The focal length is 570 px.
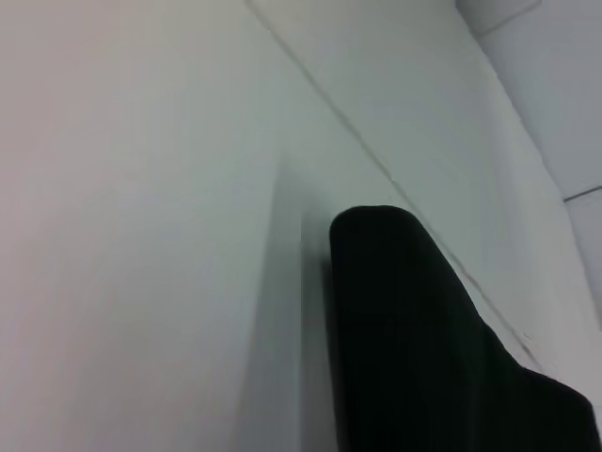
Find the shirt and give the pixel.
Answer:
(422,359)

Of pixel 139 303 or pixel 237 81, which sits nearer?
pixel 139 303

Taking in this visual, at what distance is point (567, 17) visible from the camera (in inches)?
32.89

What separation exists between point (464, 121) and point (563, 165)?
52.4 centimetres

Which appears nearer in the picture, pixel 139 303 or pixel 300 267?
pixel 139 303

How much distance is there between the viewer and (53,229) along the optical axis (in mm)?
141

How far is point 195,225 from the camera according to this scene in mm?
184

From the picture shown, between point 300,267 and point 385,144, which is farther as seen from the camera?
point 385,144

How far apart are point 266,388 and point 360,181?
156mm

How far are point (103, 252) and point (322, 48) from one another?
22.9cm

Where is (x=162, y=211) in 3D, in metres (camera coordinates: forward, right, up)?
(0.174, -0.040, 0.005)

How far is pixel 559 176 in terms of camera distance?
103.4 centimetres

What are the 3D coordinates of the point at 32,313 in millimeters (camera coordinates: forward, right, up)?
(129, -58, -19)

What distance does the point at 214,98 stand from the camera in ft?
0.731

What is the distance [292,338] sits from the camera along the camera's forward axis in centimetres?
20.6

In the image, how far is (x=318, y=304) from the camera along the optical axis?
22.9cm

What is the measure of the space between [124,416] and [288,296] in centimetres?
8.7

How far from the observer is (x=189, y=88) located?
21.1cm
